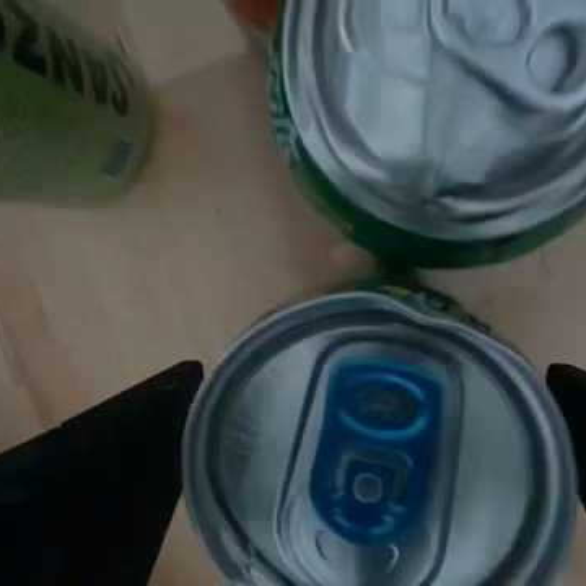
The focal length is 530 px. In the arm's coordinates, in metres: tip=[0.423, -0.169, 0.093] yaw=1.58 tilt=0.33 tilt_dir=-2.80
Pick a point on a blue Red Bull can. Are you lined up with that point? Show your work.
Blue Red Bull can: at (370, 464)
Going straight down, the gripper lands at: (381, 390)
Gap right in the image ≈ 0.000 m
Gap up in the image ≈ -0.001 m
Image right, in the arm's axes = (cos(yaw), sin(yaw)) = (cos(1.58), sin(1.58)) = (-0.009, 1.000)
Image up, in the arm's axes = (-sin(yaw), cos(yaw)) = (-1.000, -0.009)
Move = gap right × image right + gap up × image up = 0.000 × (-0.009, 1.000) + (-0.001) × (-1.000, -0.009) = (0.001, 0.000) m
Goal = tip + move = (0.423, -0.169) + (0.001, 0.000) = (0.424, -0.169) m
Length of the move = √(0.001² + 0.000²) = 0.001 m
Lined up (within 0.02 m)? 0.001 < 0.02, so yes
